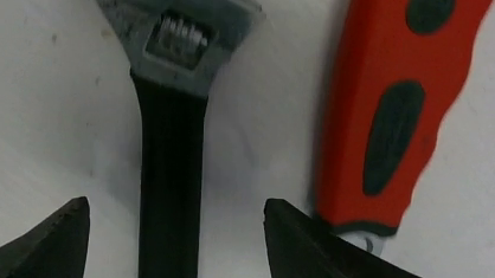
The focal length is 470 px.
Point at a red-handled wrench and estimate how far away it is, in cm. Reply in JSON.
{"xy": [394, 73], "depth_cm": 12.5}
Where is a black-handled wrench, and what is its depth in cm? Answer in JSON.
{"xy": [169, 146], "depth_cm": 14.6}
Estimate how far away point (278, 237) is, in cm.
12.7
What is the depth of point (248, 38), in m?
0.133
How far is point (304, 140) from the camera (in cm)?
15.2
